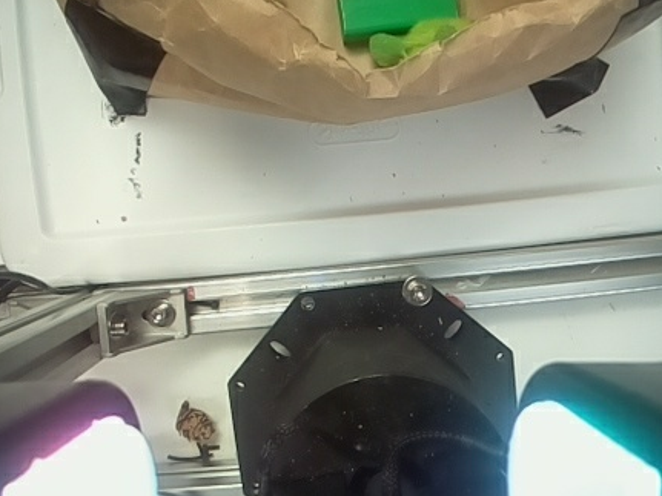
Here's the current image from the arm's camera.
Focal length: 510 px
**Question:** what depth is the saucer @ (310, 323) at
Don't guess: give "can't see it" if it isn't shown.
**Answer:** can't see it

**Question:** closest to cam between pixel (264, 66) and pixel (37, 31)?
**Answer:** I'd say pixel (264, 66).

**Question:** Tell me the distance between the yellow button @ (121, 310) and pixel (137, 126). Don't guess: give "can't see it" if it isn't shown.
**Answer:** can't see it

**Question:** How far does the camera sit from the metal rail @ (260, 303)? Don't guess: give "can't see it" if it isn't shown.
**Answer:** Looks like 11.8 in.

